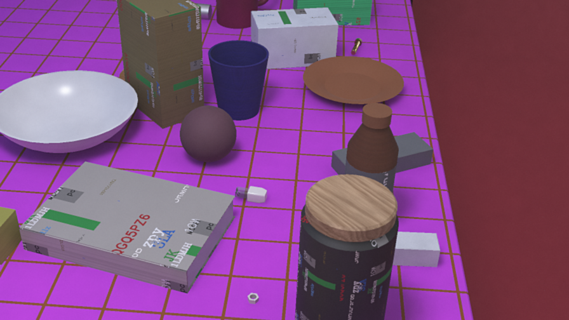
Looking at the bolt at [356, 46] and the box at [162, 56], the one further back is the bolt.
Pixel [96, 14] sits 1.27 m from the camera.
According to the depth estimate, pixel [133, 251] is 0.73 m from the camera.
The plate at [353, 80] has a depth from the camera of 1.09 m.
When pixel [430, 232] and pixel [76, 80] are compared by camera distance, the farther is pixel [76, 80].
